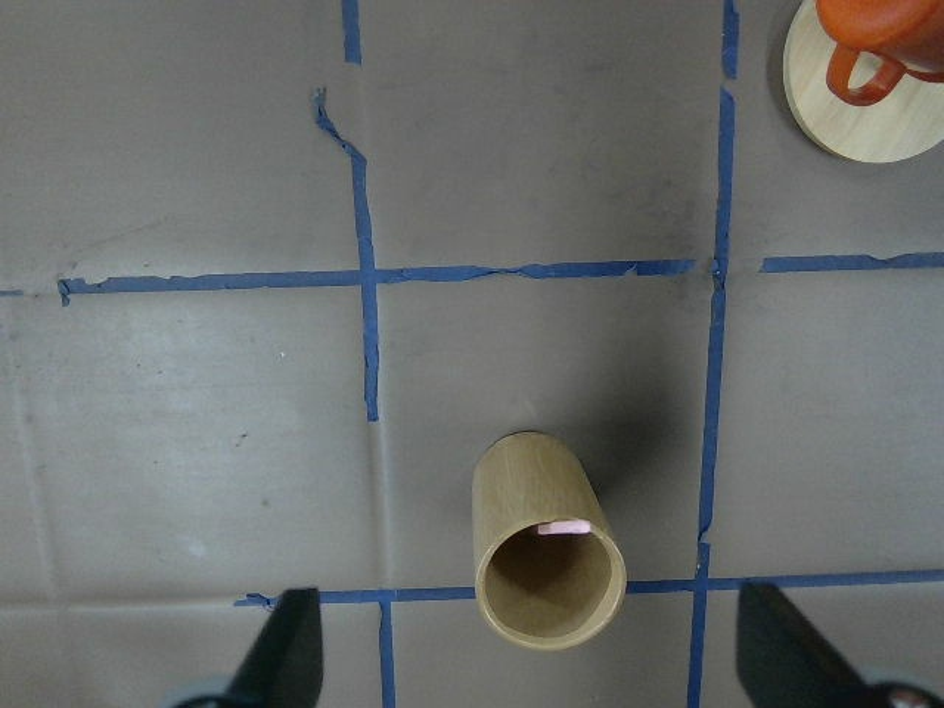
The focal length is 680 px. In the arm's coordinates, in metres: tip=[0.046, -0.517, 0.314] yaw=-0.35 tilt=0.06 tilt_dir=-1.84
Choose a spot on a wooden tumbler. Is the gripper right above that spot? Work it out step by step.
Wooden tumbler: pixel (547, 570)
Going straight down, the gripper lands at: (491, 367)
Error right in the picture: about 0.034 m
Error up in the picture: about -0.124 m
Picture right, in the arm's axes = (cos(yaw), sin(yaw)) = (cos(-0.35), sin(-0.35)) = (0.939, -0.343)
Picture up, in the arm's axes = (-sin(yaw), cos(yaw)) = (0.343, 0.939)
Move = error right * picture right + error up * picture up = 0.034 * (0.939, -0.343) + (-0.124) * (0.343, 0.939) = (-0.011, -0.128) m
New position = tip + move = (0.046, -0.517) + (-0.011, -0.128) = (0.035, -0.645) m
Length of the move = sqrt((-0.011)^2 + (-0.128)^2) = 0.128 m
Lined up (within 0.02 m)? 0.128 >= 0.02, so no
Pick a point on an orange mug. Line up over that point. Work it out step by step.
Orange mug: pixel (885, 37)
Going straight down, the gripper lands at: (491, 367)
Error right in the picture: about 0.166 m
Error up in the picture: about 0.168 m
Picture right, in the arm's axes = (cos(yaw), sin(yaw)) = (cos(-0.35), sin(-0.35)) = (0.939, -0.343)
Picture up, in the arm's axes = (-sin(yaw), cos(yaw)) = (0.343, 0.939)
Move = error right * picture right + error up * picture up = 0.166 * (0.939, -0.343) + 0.168 * (0.343, 0.939) = (0.213, 0.101) m
New position = tip + move = (0.046, -0.517) + (0.213, 0.101) = (0.259, -0.416) m
Length of the move = sqrt(0.213^2 + 0.101^2) = 0.236 m
Lined up before moving (within 0.02 m)? 0.236 >= 0.02, so no
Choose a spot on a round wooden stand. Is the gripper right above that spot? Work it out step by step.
Round wooden stand: pixel (847, 134)
Going straight down, the gripper lands at: (491, 367)
Error right in the picture: about 0.228 m
Error up in the picture: about 0.149 m
Picture right, in the arm's axes = (cos(yaw), sin(yaw)) = (cos(-0.35), sin(-0.35)) = (0.939, -0.343)
Picture up, in the arm's axes = (-sin(yaw), cos(yaw)) = (0.343, 0.939)
Move = error right * picture right + error up * picture up = 0.228 * (0.939, -0.343) + 0.149 * (0.343, 0.939) = (0.265, 0.062) m
New position = tip + move = (0.046, -0.517) + (0.265, 0.062) = (0.311, -0.455) m
Length of the move = sqrt(0.265^2 + 0.062^2) = 0.272 m
Lined up (within 0.02 m)? 0.272 >= 0.02, so no
